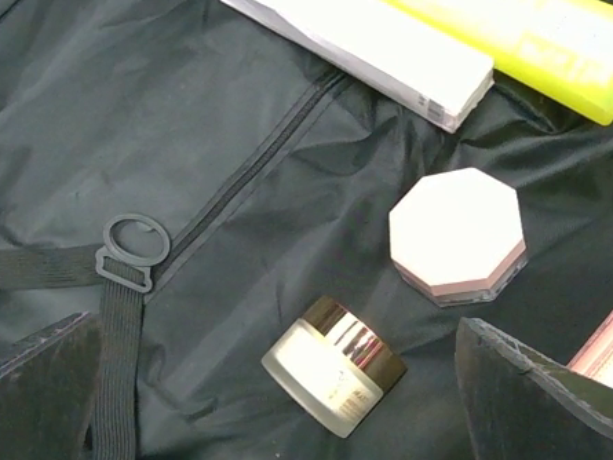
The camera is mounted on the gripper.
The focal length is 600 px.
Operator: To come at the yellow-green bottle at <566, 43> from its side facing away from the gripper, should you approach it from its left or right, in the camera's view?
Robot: Right.
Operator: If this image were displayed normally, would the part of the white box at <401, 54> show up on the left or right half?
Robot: Right.
